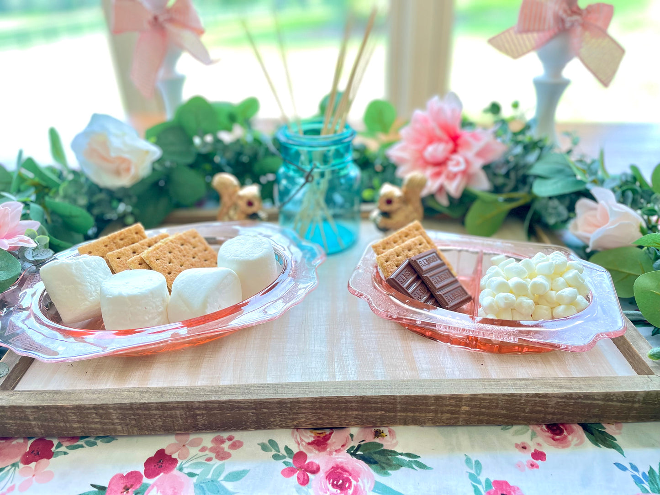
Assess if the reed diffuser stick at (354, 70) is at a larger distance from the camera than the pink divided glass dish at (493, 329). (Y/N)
Y

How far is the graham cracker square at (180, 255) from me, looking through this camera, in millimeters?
That's 539 mm.

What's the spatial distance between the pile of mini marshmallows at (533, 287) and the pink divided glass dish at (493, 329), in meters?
Around 0.041 m, point to point.

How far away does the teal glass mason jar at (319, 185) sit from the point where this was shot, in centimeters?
61.2 cm, roughly.

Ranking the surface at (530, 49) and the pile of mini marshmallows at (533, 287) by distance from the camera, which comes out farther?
It would be the surface at (530, 49).

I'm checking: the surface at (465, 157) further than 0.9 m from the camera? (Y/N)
N

